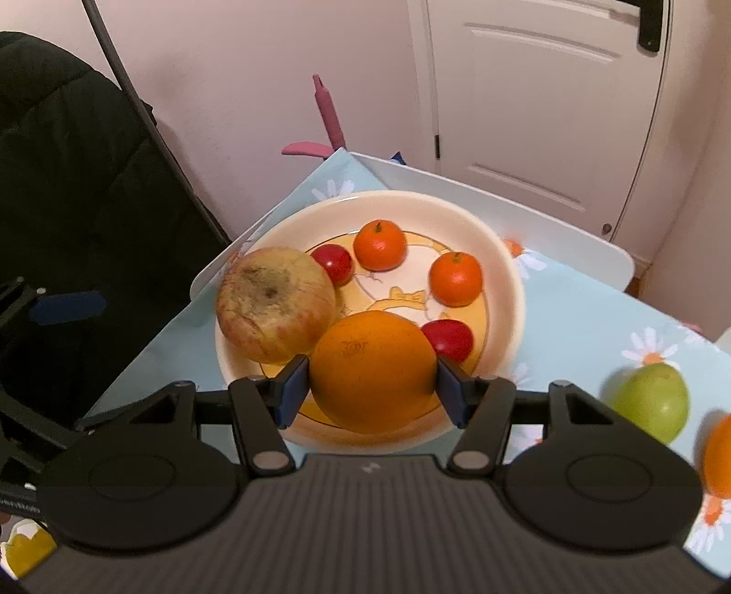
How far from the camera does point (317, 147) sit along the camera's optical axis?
489 millimetres

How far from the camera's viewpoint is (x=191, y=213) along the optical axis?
19.66 inches

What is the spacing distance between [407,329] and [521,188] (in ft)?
4.02

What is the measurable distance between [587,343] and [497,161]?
112.2 centimetres

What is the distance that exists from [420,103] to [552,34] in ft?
1.90

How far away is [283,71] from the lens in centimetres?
68.2

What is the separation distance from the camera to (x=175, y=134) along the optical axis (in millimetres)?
552

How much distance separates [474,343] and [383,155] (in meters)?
1.05

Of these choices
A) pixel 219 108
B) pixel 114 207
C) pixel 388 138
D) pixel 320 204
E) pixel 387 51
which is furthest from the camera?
pixel 388 138

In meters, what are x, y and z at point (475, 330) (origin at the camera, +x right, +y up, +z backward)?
(0.068, -0.032, -0.211)

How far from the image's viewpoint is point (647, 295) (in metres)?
0.88

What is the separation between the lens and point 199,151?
616 mm

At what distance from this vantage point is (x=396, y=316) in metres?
0.14

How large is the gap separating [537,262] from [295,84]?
0.75m

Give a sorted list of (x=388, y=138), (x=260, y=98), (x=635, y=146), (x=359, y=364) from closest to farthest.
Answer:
(x=359, y=364) < (x=260, y=98) < (x=635, y=146) < (x=388, y=138)

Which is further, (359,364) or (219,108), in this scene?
(219,108)

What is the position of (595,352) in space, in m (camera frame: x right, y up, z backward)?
(0.153, -0.048, -0.190)

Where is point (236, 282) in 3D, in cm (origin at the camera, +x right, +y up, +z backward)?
(-7.6, -0.1, -18.4)

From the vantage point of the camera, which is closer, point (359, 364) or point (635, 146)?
point (359, 364)

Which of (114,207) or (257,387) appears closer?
(257,387)

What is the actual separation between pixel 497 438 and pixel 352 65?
101.3 cm

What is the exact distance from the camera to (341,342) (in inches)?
5.07

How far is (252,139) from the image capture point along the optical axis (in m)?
0.71
